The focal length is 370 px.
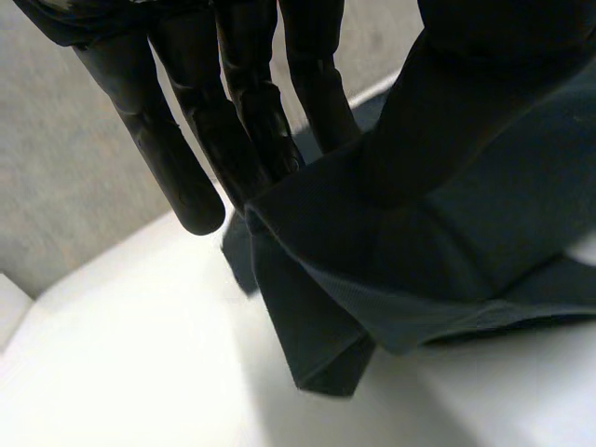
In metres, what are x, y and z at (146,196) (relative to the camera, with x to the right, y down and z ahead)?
(-0.272, -0.055, 0.651)

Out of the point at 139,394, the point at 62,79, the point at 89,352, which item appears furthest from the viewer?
the point at 62,79

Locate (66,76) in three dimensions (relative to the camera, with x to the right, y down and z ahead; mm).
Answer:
(-355, -229, 553)

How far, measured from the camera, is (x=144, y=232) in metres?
0.638

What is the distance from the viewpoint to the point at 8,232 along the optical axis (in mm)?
597

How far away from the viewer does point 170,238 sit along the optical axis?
0.549m

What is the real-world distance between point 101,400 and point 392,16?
756 mm

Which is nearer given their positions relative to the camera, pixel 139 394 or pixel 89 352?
pixel 139 394

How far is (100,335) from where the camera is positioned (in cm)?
38.7

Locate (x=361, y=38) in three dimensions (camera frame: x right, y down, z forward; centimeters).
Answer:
(11.9, -35.6, 68.8)

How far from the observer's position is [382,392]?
0.597ft

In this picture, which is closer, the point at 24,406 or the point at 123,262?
the point at 24,406

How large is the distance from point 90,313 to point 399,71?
2.224ft

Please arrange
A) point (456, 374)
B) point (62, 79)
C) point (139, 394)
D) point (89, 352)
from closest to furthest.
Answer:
point (456, 374) → point (139, 394) → point (89, 352) → point (62, 79)

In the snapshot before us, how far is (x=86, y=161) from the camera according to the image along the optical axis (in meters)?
0.601

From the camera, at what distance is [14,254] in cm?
61.0

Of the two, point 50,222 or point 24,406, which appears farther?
point 50,222

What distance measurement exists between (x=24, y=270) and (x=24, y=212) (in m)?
0.104

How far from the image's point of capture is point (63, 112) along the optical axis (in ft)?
1.861

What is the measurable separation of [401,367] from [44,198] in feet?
2.091

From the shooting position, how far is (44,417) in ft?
1.012

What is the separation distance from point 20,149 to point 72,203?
0.108m

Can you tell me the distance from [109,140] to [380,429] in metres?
0.607
